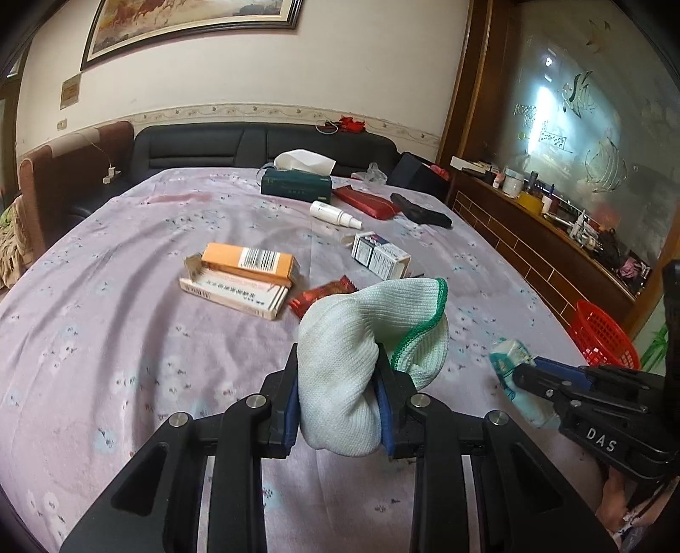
Determine the distance from the orange box at x=249, y=262 to the floral tablecloth at x=128, y=264.
A: 15.1 inches
B: 7.0 inches
Answer: B
Is the gap between the camera and the red pouch at x=368, y=202 smaller than 30 inches?
A: Yes
B: No
Answer: A
What's the range from the camera to the orange box at x=249, y=262?
A: 10.1 inches
B: 2.0 inches
C: 5.9 inches
D: 3.4 inches
Answer: A
How far back from the lens is the white spray bottle at x=334, y=214?
A: 10.8 inches
B: 17.4 inches
C: 6.8 inches
D: 27.9 inches
Answer: B
Could you estimate how far the tissue box at x=298, y=183 is from the camera?
A: 11.7 inches
B: 19.2 inches
Answer: B
whats closer to the camera the dark sofa at x=255, y=145 or the blue-white carton at x=381, y=255
A: the blue-white carton
B: the dark sofa
Answer: A
What is the true 3D distance from the spot at pixel x=471, y=253 to the white spray bottle at x=334, y=214?
A: 11.1 inches
B: 16.7 inches
C: 37.9 inches
D: 25.2 inches
Answer: A
How far off is the pale green cloth at x=361, y=340 from whoever took this picture?
A: 6.5 inches
B: 3.8 inches
Answer: B
